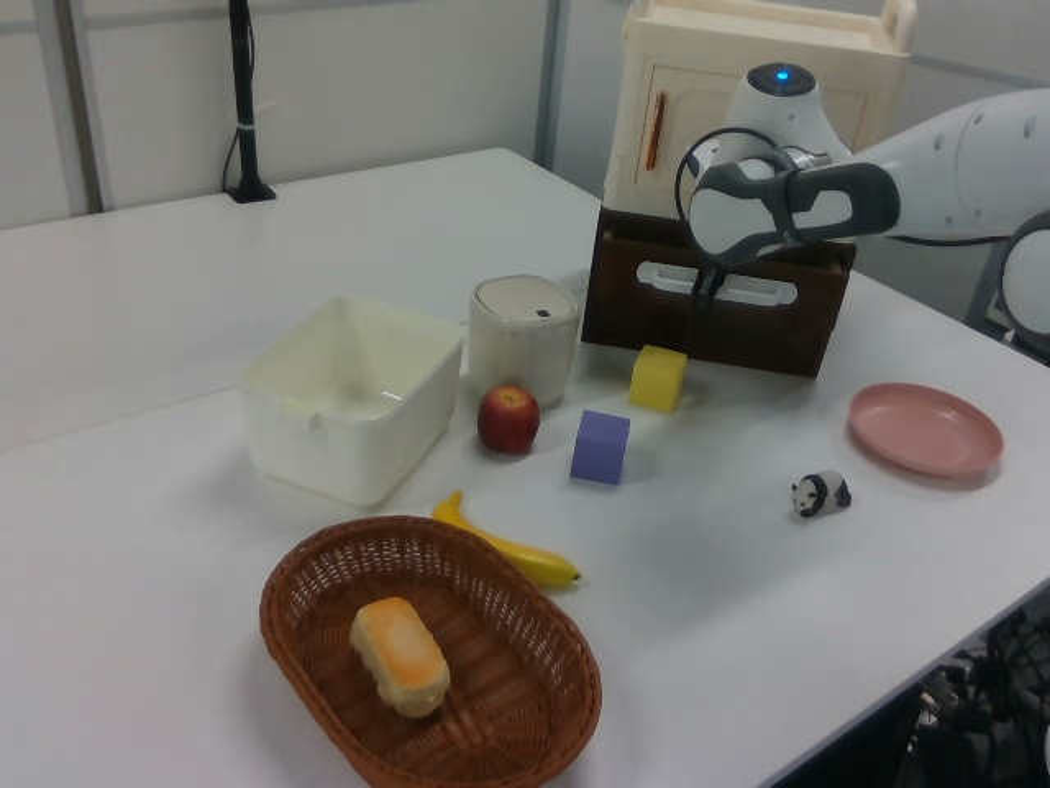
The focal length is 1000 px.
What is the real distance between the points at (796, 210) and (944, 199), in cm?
13.4
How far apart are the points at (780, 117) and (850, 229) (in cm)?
20.3
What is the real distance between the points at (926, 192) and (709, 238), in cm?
23.6
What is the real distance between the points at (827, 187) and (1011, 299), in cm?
22.1
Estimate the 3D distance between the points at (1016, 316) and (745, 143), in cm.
42.8
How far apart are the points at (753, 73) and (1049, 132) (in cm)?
36.8
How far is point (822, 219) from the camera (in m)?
0.864
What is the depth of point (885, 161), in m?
0.811
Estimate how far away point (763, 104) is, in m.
0.993
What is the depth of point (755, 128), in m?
1.014
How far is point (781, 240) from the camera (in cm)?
91.7
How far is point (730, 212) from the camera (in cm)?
95.2
